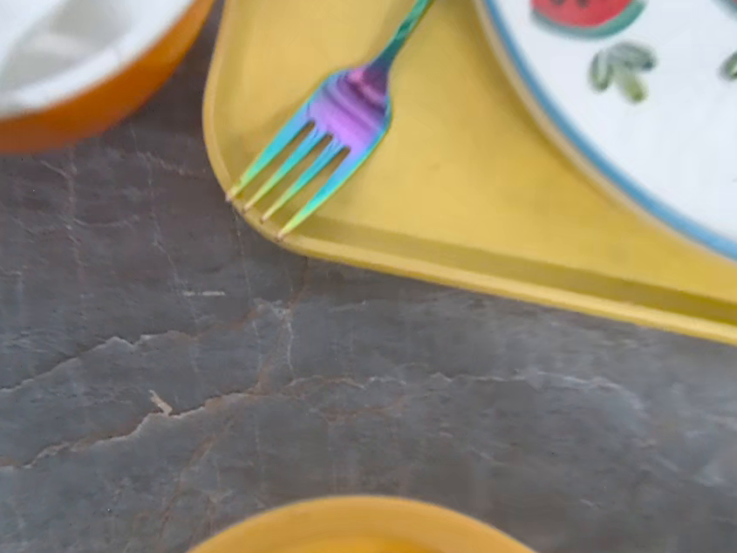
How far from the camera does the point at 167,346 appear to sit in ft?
0.500

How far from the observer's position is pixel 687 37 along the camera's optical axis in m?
0.193

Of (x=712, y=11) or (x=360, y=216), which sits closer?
(x=360, y=216)

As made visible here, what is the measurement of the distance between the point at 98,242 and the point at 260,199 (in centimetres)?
4.7

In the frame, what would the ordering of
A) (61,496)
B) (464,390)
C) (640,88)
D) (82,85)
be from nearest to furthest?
(82,85) < (61,496) < (464,390) < (640,88)

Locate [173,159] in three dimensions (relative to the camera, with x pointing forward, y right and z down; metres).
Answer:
(0.167, -0.057, -0.031)

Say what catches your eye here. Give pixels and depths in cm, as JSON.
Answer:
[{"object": "fork", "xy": [323, 133], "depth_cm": 16.8}]

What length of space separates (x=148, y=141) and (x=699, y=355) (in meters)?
0.168

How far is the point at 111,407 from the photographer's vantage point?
14.5 cm

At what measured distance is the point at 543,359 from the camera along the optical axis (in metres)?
0.171

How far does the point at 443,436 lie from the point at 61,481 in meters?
0.102

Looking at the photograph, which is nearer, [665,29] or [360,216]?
[360,216]

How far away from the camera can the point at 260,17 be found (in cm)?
17.6

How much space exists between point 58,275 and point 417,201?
4.00 inches

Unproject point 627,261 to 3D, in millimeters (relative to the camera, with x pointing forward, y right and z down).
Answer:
(178, 72, -3)

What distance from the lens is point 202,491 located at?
0.473ft

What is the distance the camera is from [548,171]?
0.596ft

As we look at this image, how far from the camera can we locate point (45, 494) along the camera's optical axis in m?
0.137
